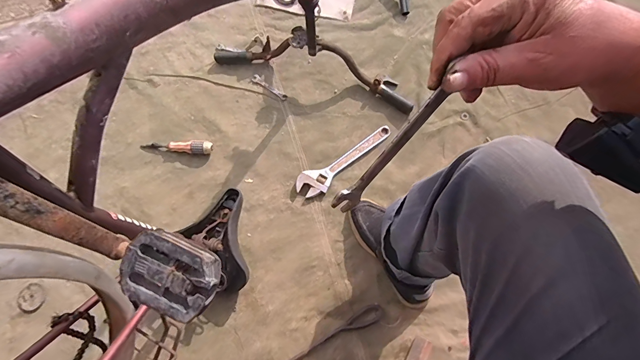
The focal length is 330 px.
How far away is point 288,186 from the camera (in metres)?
0.85

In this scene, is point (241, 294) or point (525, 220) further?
point (241, 294)

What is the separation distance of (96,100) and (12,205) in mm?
140

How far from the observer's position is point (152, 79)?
931mm

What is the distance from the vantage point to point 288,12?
1.01 metres

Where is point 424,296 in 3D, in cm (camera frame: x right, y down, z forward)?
(23.5, 26.1, 75.1)

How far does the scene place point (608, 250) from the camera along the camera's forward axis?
1.027ft

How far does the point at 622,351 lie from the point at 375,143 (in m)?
0.64

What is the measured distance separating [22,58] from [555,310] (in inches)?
19.63

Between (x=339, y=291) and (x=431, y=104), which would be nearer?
(x=431, y=104)

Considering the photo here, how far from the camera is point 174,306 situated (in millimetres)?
323

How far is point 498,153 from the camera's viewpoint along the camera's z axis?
1.175ft

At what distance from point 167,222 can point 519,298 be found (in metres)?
0.74

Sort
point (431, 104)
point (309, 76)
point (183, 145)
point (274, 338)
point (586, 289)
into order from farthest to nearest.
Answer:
point (309, 76) > point (183, 145) > point (274, 338) > point (586, 289) > point (431, 104)

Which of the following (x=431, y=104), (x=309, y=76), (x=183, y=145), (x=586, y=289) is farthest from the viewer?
(x=309, y=76)

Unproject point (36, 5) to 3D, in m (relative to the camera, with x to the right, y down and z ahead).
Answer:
(-0.851, -0.523, 1.007)

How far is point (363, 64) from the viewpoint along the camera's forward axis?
0.95 metres

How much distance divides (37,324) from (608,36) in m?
1.02

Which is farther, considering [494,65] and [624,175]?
[624,175]

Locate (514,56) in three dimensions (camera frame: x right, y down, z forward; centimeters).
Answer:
(12.8, -8.2, 22.1)

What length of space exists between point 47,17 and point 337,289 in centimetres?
68.1

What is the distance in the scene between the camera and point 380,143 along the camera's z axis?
0.88m

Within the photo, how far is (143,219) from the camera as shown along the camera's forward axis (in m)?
0.81
